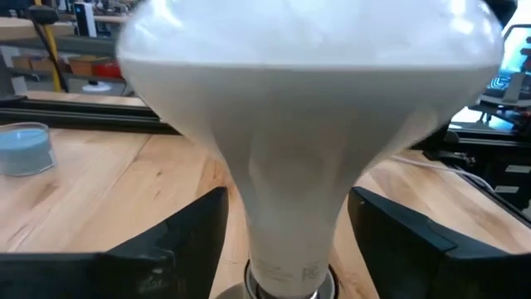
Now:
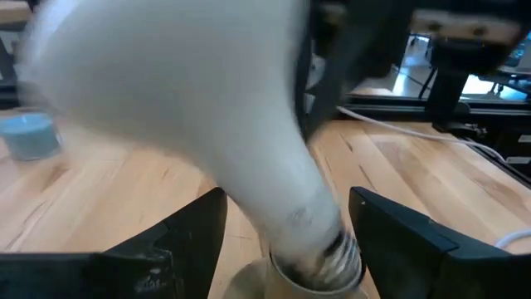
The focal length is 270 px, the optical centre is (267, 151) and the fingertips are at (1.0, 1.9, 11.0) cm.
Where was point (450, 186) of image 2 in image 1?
[440, 214]
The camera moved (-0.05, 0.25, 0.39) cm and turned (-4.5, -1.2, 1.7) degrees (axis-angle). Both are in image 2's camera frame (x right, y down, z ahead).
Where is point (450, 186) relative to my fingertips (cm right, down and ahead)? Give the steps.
Match in image 1: (440, 214)
Lens distortion: small
With the camera's turn undone = (440, 214) rotated by (4.5, 1.2, -1.7) degrees = (447, 188)
Shift in x = 447 - 450 = -3 px, too small to triangulate
Depth by eye ≈ 28.9 cm
Right of the camera ≈ 19.8 cm
Down from the camera ≈ 3.7 cm
From the fingertips = (right, down, depth) - fingertips = (19.8, 3.7, 28.9) - (1.0, 1.9, 11.0) = (18.8, 1.8, 17.9) cm
Between the fingers? no
